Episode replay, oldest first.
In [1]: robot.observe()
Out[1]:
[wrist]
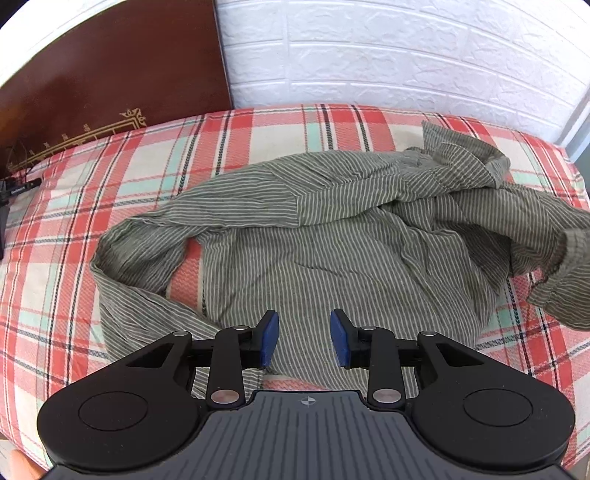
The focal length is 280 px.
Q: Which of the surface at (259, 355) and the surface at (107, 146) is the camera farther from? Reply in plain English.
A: The surface at (107, 146) is further.
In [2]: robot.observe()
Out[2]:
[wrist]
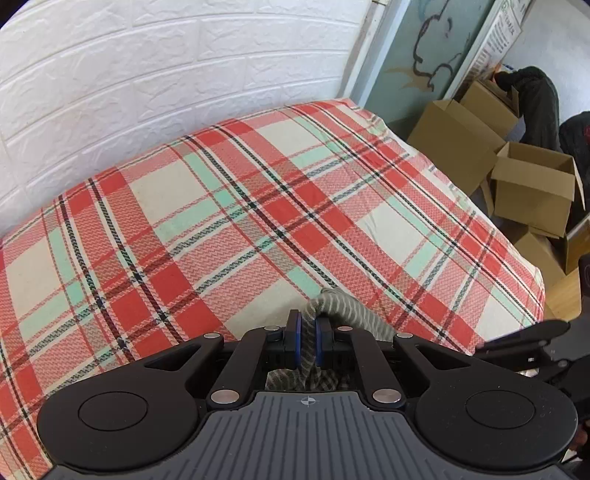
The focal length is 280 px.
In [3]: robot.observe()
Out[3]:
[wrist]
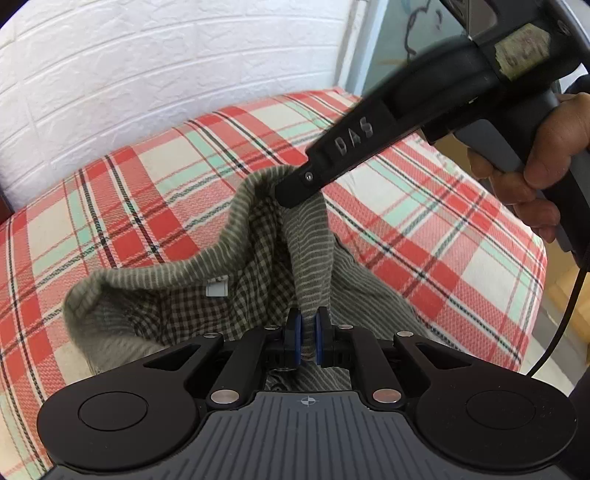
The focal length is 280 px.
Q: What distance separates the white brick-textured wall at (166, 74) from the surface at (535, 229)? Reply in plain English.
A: It's about 51.4cm.
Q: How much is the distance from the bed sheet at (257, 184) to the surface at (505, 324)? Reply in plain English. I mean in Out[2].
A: I get 39.5cm.
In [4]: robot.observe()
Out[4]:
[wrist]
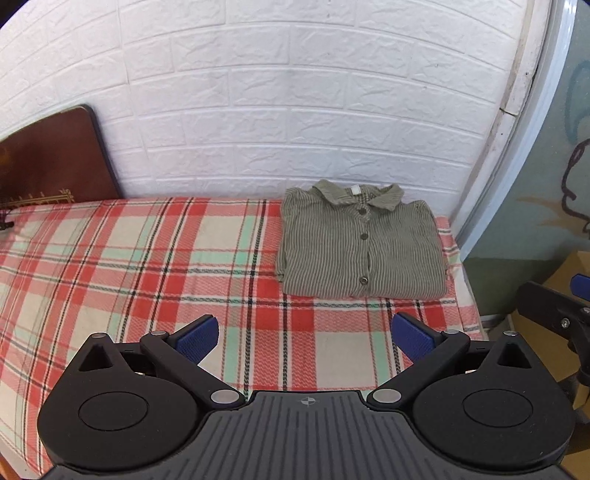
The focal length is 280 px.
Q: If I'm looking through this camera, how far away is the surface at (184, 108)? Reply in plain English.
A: Depth: 42.5cm.
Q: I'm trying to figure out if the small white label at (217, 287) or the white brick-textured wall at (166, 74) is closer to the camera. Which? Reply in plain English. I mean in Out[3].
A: The small white label sits closer.
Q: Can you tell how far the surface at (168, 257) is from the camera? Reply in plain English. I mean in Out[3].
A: Roughly 26.3cm.
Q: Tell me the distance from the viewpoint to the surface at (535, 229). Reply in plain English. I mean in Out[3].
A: 11.0cm from the camera.
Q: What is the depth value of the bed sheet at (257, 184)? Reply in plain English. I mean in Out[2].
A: 33.1cm or so.
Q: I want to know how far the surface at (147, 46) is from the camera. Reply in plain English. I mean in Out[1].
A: Approximately 27.2cm.
